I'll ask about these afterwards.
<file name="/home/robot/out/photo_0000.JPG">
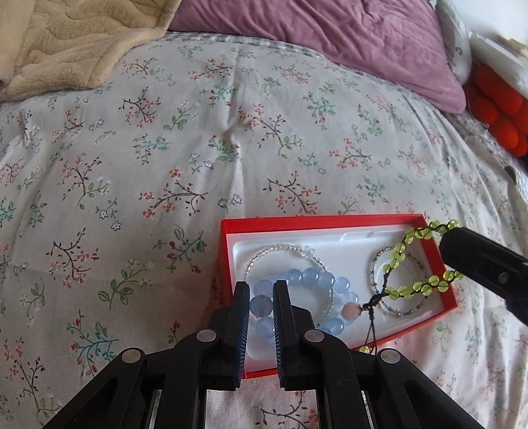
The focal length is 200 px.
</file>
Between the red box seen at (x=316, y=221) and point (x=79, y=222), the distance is 0.202 m.
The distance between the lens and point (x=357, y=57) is 0.415 m.
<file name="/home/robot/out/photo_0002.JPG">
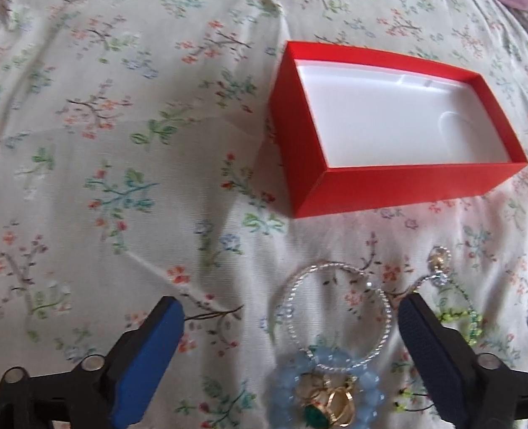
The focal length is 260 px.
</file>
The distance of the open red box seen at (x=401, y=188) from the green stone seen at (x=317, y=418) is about 0.141 m.
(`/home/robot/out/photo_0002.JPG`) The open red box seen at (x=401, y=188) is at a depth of 0.166 m.
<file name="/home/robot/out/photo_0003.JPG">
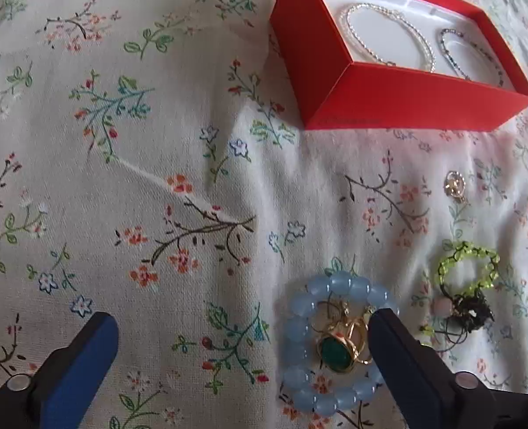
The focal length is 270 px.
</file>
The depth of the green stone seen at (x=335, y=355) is 0.135 m.
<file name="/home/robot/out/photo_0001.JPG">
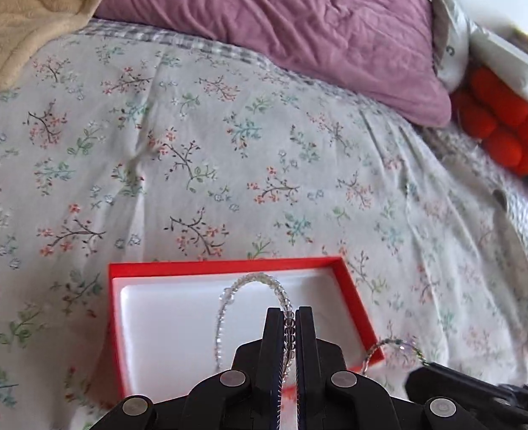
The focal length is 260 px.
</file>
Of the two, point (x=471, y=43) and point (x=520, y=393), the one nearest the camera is point (x=520, y=393).
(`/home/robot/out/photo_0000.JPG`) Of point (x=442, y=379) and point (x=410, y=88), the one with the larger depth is point (x=410, y=88).
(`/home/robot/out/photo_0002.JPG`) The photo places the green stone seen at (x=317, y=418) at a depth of 0.141 m.
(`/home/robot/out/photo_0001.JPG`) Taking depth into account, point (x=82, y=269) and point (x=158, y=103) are 0.198 m apart.
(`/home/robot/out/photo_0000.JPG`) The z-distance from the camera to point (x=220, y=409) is 0.127 m.
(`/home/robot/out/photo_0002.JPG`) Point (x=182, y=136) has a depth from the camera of 0.184 m.
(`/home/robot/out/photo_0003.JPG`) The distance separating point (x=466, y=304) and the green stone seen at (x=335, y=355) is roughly 0.092 m.
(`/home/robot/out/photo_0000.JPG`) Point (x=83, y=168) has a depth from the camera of 0.196 m.
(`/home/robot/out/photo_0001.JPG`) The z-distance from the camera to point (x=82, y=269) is 0.210 m.
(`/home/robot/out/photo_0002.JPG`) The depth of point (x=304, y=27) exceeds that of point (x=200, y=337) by 0.090 m.
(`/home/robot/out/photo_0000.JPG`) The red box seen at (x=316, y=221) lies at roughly 0.164 m from the camera.
